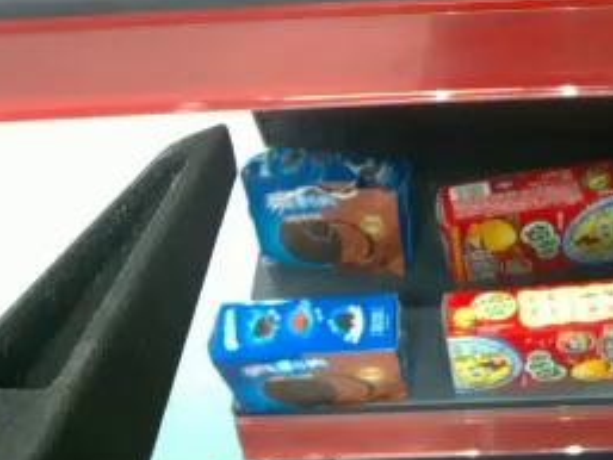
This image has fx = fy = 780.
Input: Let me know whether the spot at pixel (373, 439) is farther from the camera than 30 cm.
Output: yes
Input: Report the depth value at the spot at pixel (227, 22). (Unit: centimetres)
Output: 29.8 cm
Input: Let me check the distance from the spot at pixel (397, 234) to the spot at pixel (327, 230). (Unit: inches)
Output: 2.2 in
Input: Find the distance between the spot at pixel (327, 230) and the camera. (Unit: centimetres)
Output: 65.3 cm
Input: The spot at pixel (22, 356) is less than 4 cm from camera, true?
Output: no
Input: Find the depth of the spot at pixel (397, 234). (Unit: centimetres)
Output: 64.5 cm
